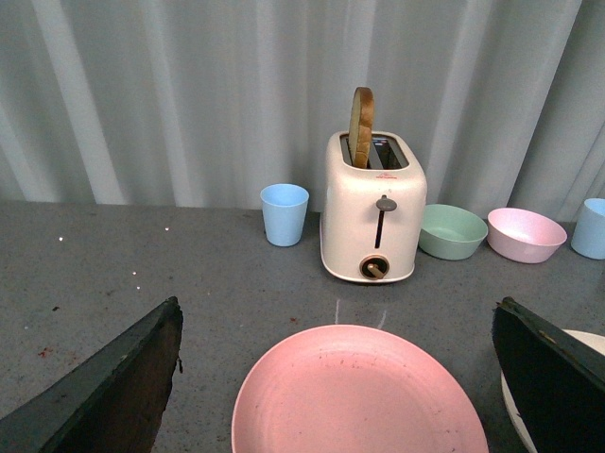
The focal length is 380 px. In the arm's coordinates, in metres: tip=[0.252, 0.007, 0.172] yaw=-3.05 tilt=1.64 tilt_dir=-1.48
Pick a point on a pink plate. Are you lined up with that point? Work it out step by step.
Pink plate: at (359, 397)
Where the gripper would land, going straight down: below the image
Error right in the image ≈ 0.058 m
Error up in the image ≈ 0.196 m
Image right, in the arm's axes = (cos(yaw), sin(yaw)) = (cos(-3.05), sin(-3.05)) = (-0.996, -0.091)
Image up, in the arm's axes = (-sin(yaw), cos(yaw)) = (0.091, -0.996)
Move = error right × image right + error up × image up = 0.058 × (-0.996, -0.091) + 0.196 × (0.091, -0.996) = (-0.040, -0.200) m
Goal = tip + move = (0.252, 0.007) + (-0.040, -0.200) = (0.212, -0.193) m
Distance to move = √((-0.040)² + (-0.200)²) = 0.204 m
Lined up (within 0.02 m)? 0.204 ≥ 0.02, so no
